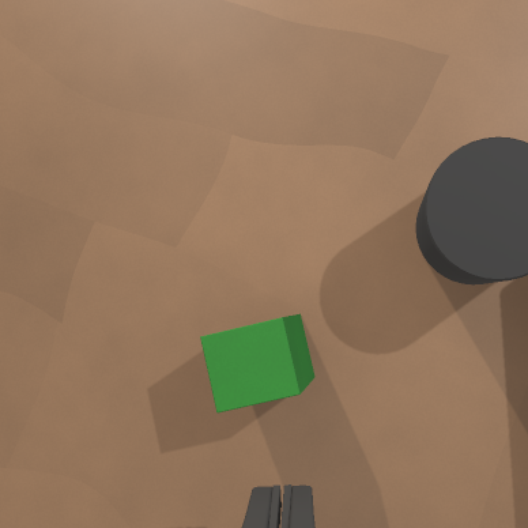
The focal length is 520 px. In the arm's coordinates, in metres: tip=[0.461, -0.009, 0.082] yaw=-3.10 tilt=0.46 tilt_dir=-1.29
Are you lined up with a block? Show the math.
Block: pixel (257, 362)
Going straight down, the gripper lands at: (308, 444)
Offset right in the picture ≈ -0.010 m
Offset up in the picture ≈ 0.036 m
Picture right, in the arm's axes = (cos(yaw), sin(yaw)) = (cos(-3.10), sin(-3.10)) = (-0.999, -0.042)
Picture up, in the arm's axes = (-sin(yaw), cos(yaw)) = (0.042, -0.999)
Move = offset right × picture right + offset up × picture up = -0.010 × (-0.999, -0.042) + 0.036 × (0.042, -0.999) = (0.012, -0.036) m
New position = tip + move = (0.461, -0.009) + (0.012, -0.036) = (0.473, -0.045) m
Length of the move = √(0.012² + (-0.036)²) = 0.038 m
Lined up (within 0.02 m)? 0.038 ≥ 0.02, so no
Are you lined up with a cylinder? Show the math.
Cylinder: pixel (494, 212)
Going straight down, the gripper lands at: (308, 444)
Offset right in the picture ≈ 0.064 m
Offset up in the picture ≈ 0.081 m
Picture right, in the arm's axes = (cos(yaw), sin(yaw)) = (cos(-3.10), sin(-3.10)) = (-0.999, -0.042)
Picture up, in the arm's axes = (-sin(yaw), cos(yaw)) = (0.042, -0.999)
Move = offset right × picture right + offset up × picture up = 0.064 × (-0.999, -0.042) + 0.081 × (0.042, -0.999) = (-0.061, -0.084) m
New position = tip + move = (0.461, -0.009) + (-0.061, -0.084) = (0.400, -0.093) m
Length of the move = √((-0.061)² + (-0.084)²) = 0.104 m
Lined up (within 0.02 m)? 0.104 ≥ 0.02, so no
